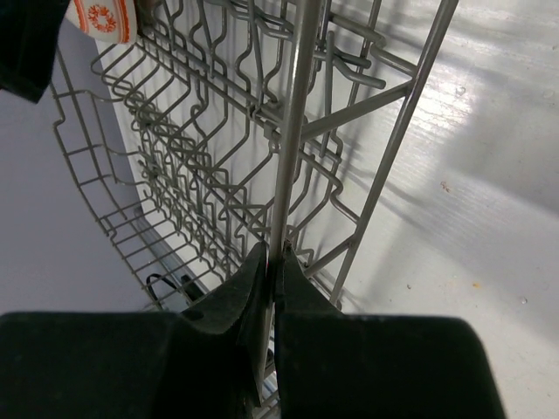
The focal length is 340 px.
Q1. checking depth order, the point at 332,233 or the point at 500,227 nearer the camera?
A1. the point at 500,227

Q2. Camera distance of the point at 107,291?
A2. 751 millimeters

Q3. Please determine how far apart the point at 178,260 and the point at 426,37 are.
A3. 545 millimeters

